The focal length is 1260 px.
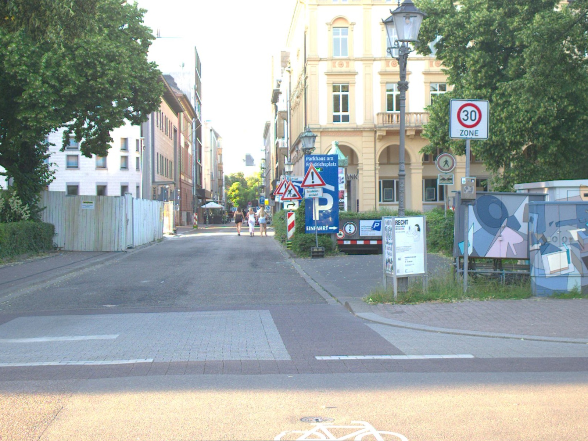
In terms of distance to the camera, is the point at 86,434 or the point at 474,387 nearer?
the point at 86,434

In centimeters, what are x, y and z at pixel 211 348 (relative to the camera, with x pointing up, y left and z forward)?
(-128, 82, 1257)

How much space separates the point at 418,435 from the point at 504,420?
749 millimetres

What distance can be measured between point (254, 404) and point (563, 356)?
4156 millimetres

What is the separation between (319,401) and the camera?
29.0 ft

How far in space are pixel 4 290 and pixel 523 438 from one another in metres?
16.7

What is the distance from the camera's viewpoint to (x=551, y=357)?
38.2 feet

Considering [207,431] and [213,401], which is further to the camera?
[213,401]

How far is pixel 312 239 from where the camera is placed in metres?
40.9

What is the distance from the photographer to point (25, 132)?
45.5 m

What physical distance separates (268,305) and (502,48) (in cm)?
3691

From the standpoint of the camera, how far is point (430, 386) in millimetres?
9627

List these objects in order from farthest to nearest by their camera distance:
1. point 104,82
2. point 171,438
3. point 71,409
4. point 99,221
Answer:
1. point 99,221
2. point 104,82
3. point 71,409
4. point 171,438

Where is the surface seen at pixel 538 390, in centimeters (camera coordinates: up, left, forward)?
(-125, -180, 935)

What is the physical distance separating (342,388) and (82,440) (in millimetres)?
2611

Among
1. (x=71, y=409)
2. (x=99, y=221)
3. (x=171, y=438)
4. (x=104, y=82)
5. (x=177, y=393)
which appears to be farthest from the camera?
(x=99, y=221)

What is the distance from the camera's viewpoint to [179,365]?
11249 mm

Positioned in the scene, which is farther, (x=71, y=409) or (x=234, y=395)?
(x=234, y=395)

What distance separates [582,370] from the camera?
10.6 metres

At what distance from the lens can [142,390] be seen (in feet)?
31.0

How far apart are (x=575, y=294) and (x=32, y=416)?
1171cm

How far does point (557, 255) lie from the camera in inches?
731

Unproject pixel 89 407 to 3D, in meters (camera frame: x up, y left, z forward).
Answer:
(-1.31, 1.43, 8.82)
